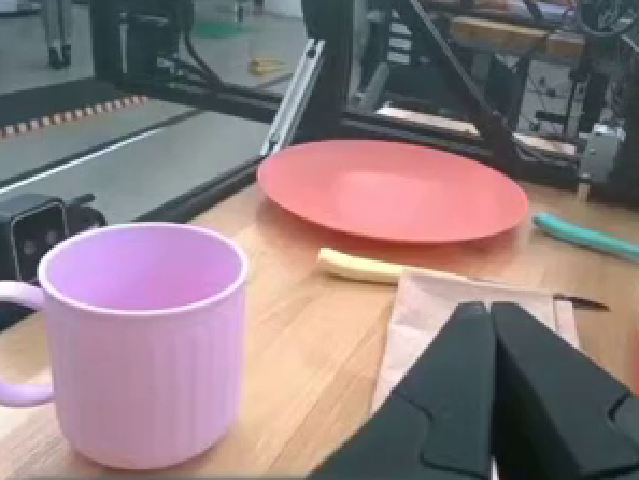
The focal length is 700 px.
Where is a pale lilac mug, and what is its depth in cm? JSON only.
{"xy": [138, 420], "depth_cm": 29.6}
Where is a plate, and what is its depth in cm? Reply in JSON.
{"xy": [392, 192], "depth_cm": 67.5}
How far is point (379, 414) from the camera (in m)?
0.07
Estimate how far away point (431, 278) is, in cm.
48.8
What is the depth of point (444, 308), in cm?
46.5
